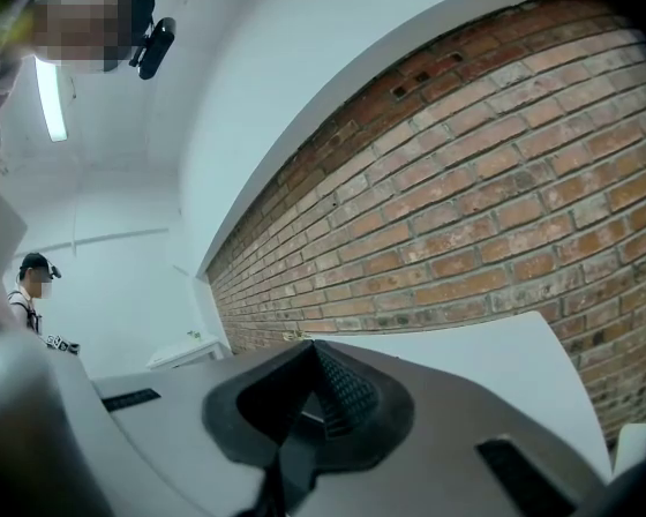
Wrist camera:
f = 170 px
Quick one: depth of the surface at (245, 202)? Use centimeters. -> 76.7
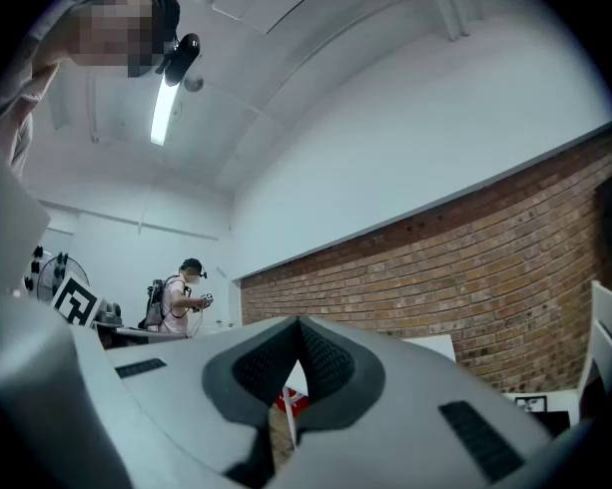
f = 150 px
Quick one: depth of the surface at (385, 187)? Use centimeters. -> 78.8
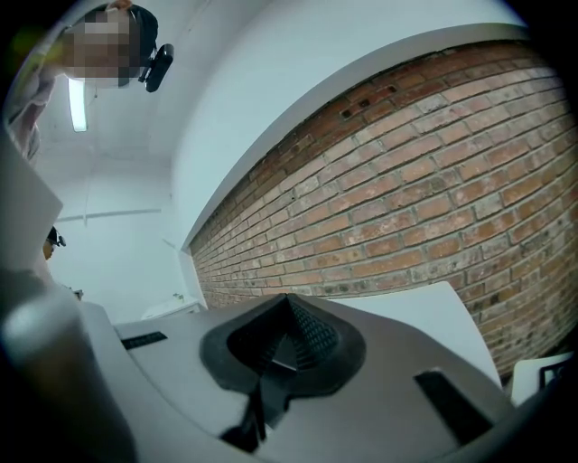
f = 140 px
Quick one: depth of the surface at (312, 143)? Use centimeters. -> 47.4
